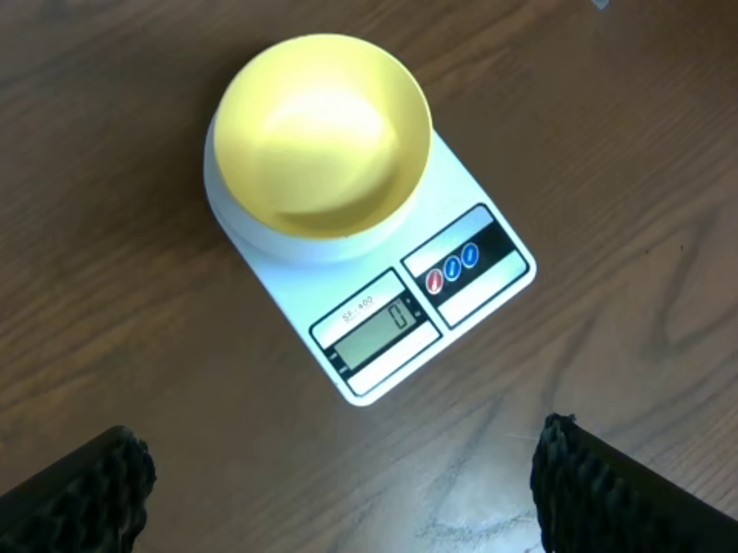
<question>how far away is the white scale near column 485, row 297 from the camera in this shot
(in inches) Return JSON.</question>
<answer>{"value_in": 12.8}</answer>
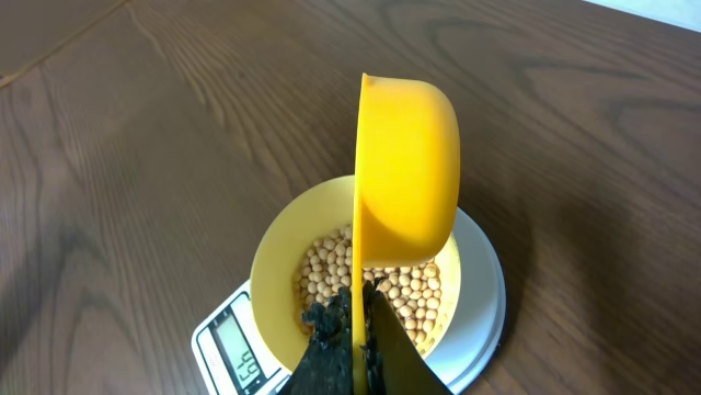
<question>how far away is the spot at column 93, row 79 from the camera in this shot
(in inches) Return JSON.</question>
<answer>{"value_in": 22.8}</answer>
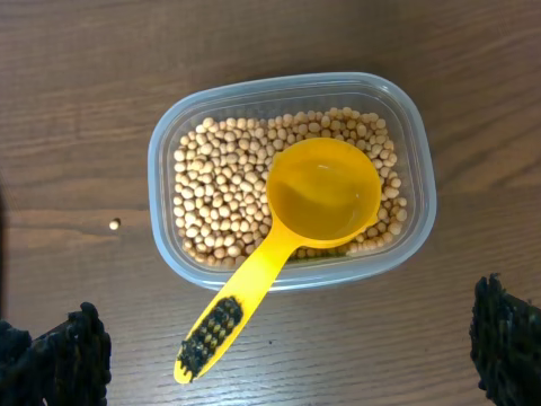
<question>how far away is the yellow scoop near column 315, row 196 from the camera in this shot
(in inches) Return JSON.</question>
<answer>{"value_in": 8.5}</answer>
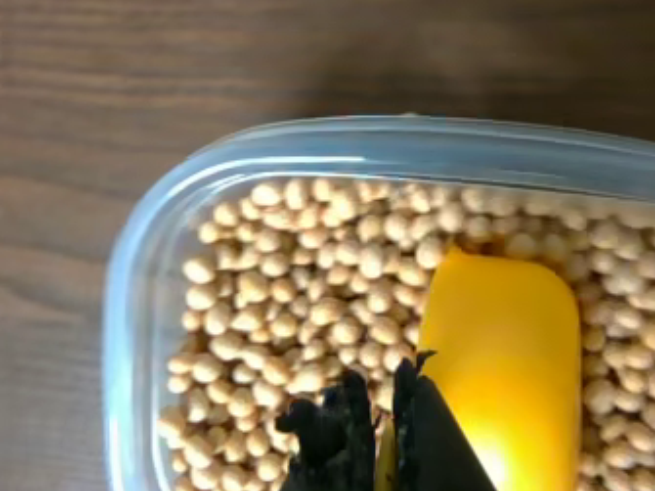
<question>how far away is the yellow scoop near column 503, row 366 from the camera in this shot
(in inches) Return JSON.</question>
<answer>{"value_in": 5.3}</answer>
